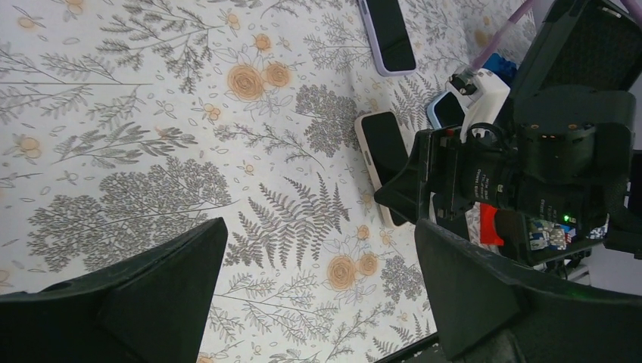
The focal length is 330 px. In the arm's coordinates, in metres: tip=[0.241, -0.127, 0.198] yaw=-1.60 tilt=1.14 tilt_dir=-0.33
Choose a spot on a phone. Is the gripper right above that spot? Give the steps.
Phone: at (381, 17)
Spot straight below the gripper: (212, 234)
Offset right in the image ≈ 0.212 m
Offset up in the image ≈ 0.306 m
Image right, in the arm's axes = (cos(yaw), sin(yaw)) = (cos(-1.60), sin(-1.60)) = (-0.029, -1.000)
Image up, in the arm's axes = (-sin(yaw), cos(yaw)) = (1.000, -0.029)
Move = offset right × image right + offset up × image up = 0.212 × (-0.029, -1.000) + 0.306 × (1.000, -0.029) = (0.300, -0.221) m
Goal = tip + move = (0.241, -0.127) + (0.300, -0.221) = (0.541, -0.348) m
Distance to move = √(0.300² + (-0.221)²) = 0.373 m
Lined up (within 0.02 m)? 0.373 ≥ 0.02, so no
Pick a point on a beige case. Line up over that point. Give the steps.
Beige case: at (386, 217)
Spot straight below the gripper: (212, 234)
Offset right in the image ≈ 0.217 m
Offset up in the image ≈ 0.024 m
Image right, in the arm's axes = (cos(yaw), sin(yaw)) = (cos(-1.60), sin(-1.60)) = (-0.029, -1.000)
Image up, in the arm's axes = (-sin(yaw), cos(yaw)) = (1.000, -0.029)
Move = offset right × image right + offset up × image up = 0.217 × (-0.029, -1.000) + 0.024 × (1.000, -0.029) = (0.018, -0.218) m
Goal = tip + move = (0.241, -0.127) + (0.018, -0.218) = (0.259, -0.345) m
Distance to move = √(0.018² + (-0.218)²) = 0.219 m
Lined up before moving (within 0.02 m)? 0.219 ≥ 0.02, so no
